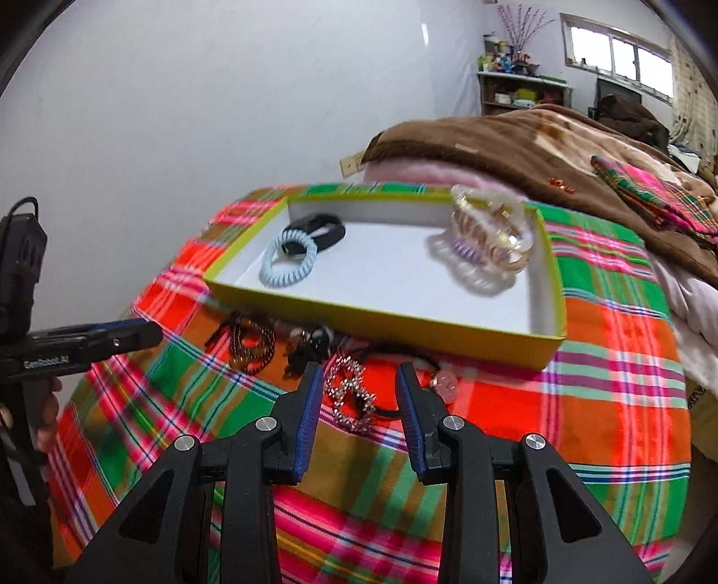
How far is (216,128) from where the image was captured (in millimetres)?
696

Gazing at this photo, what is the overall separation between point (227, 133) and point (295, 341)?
900mm

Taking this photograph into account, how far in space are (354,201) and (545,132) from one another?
0.645 m

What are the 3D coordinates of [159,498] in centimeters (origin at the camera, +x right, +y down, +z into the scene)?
(-5.3, 5.2, 4.5)

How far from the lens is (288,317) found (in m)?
0.202

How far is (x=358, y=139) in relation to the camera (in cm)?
111.9

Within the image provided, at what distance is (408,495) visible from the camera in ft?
0.369

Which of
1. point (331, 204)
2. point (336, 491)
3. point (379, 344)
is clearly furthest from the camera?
point (331, 204)

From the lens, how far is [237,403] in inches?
6.62

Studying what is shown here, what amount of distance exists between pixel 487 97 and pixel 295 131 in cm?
173.7

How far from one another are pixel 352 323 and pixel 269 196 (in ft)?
1.083

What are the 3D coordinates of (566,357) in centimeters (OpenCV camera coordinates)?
(13.7, 3.6, 14.0)

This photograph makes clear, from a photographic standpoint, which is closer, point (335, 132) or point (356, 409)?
point (356, 409)

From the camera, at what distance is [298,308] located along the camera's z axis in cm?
18.6

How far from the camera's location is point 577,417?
11.1cm

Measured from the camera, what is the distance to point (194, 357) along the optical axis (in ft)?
0.668

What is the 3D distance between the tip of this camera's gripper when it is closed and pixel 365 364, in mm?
41

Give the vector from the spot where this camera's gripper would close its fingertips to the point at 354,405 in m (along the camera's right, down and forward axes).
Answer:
(-0.002, 0.023, 0.022)

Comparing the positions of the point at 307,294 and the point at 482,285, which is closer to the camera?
the point at 482,285

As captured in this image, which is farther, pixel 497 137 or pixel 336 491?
pixel 497 137

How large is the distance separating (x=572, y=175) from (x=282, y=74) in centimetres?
97.4

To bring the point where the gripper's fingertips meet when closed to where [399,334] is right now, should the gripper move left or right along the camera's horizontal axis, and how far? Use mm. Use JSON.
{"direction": "right", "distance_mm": 25}

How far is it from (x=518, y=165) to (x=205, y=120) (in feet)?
2.921

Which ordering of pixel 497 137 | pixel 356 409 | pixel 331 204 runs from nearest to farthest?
pixel 356 409, pixel 331 204, pixel 497 137

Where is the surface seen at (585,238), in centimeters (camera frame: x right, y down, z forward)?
(23.9, -6.6, 21.0)

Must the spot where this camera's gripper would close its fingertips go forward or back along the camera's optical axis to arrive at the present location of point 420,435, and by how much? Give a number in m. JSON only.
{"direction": "back", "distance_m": 0.055}

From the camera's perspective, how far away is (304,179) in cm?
104.9
